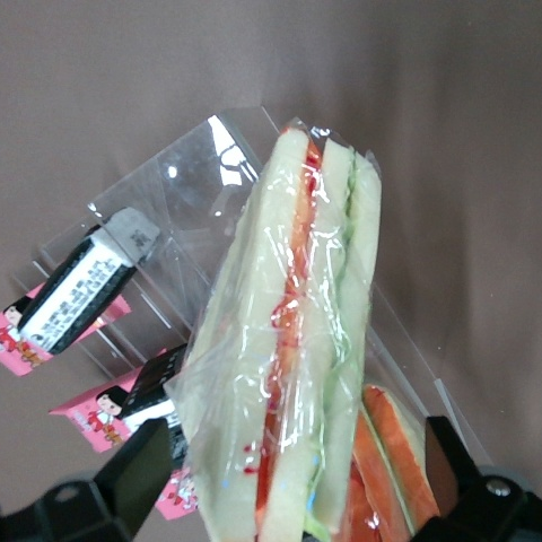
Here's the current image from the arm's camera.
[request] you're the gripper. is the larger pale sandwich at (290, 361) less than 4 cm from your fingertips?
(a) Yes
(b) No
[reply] a
